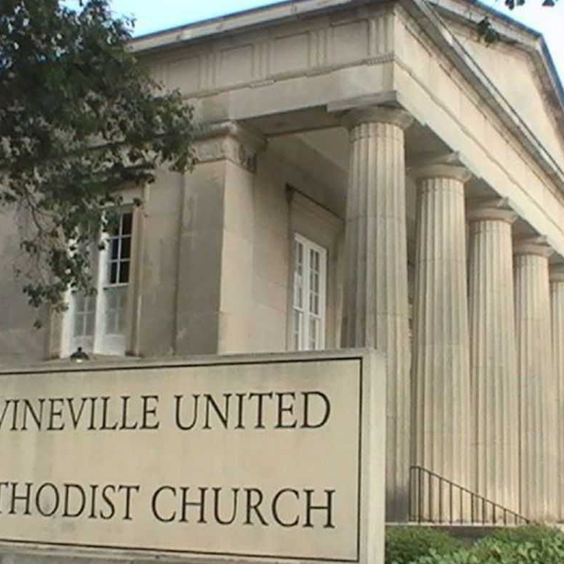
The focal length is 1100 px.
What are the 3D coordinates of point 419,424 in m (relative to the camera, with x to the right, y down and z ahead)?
(2.53, 2.62, 20.18)

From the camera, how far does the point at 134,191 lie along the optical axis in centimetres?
2179

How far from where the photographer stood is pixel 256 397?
7453mm

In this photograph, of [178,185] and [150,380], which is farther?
[178,185]

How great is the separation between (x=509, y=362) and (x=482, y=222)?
127 inches

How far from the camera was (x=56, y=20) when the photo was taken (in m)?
14.5

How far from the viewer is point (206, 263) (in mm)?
20028

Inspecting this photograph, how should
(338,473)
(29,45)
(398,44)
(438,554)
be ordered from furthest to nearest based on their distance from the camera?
(398,44) → (29,45) → (438,554) → (338,473)

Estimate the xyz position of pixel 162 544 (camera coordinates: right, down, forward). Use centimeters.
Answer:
(-83, 181, 757)

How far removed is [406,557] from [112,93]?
7887 millimetres

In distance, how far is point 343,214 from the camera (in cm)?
2557

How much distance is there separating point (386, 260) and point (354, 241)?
0.64m

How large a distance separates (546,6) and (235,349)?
11.9m

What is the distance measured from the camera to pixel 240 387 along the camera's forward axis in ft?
24.6

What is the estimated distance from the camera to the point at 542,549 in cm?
828

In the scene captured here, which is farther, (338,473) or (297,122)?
(297,122)

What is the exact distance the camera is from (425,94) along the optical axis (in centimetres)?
2038

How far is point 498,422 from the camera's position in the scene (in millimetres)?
23152

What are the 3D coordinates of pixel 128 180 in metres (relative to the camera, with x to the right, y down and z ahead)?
(-2.65, -1.74, 18.88)

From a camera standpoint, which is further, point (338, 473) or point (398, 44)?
point (398, 44)

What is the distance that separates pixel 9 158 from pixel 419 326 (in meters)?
8.47

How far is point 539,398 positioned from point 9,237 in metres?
12.9

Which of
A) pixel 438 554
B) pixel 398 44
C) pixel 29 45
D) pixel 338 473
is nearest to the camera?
pixel 338 473
